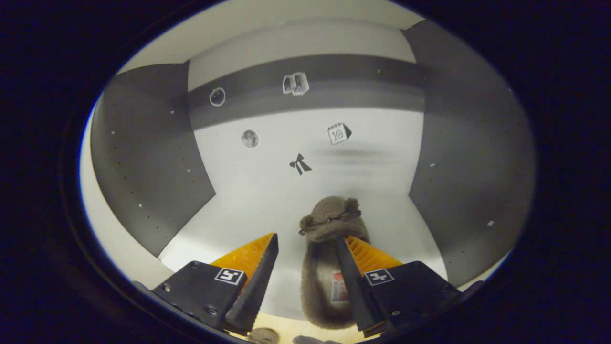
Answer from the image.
(1) From this vantage point, how far off is the calendar sticker at 339,133?
Solution: 24.8 centimeters
(2) Guess how far the pale shelf at 229,224 is from the lens.
Solution: 26.7 centimeters
(3) From this vantage point, how far off is the point at 190,141?
Solution: 27.5 centimeters
(4) How far does the camera sit from the point at 377,123?
Solution: 22.7 centimeters
(5) Please give distance of the calendar sticker at 339,133 from the pale shelf at 229,224.
Solution: 29.0 centimeters
(6) Range to the point at 237,136?
Solution: 27.6 centimeters
(7) Does the point at 206,215 fall at a range of less than 20 centimeters from the camera?
Solution: No
(8) Can you tell how far the point at 299,68 is from the camera?
Solution: 19.7 centimeters
